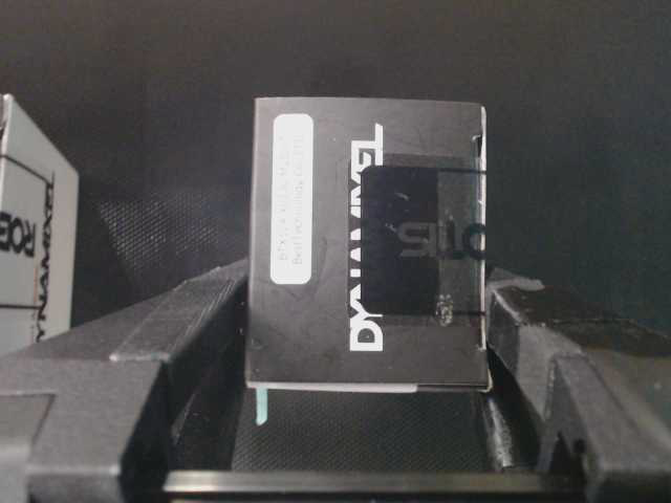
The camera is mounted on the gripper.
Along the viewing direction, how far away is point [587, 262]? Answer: The camera is 0.204 meters from point [587, 262].
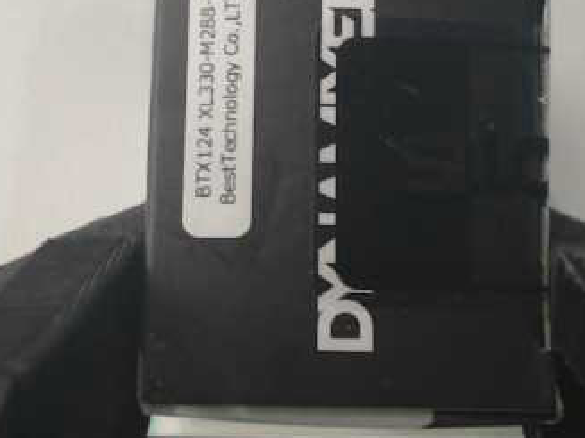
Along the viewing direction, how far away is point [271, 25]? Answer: The camera is 0.137 meters from point [271, 25].
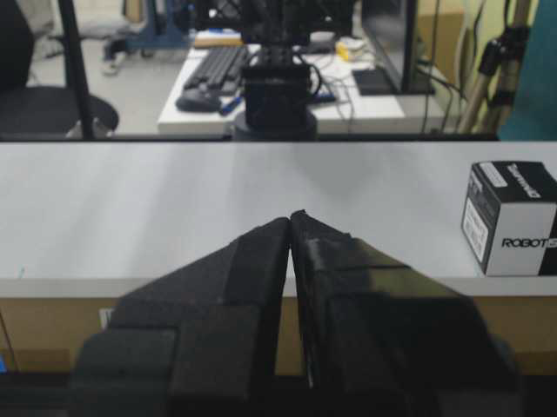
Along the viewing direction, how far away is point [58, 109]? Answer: The camera is 1.357 meters from point [58, 109].
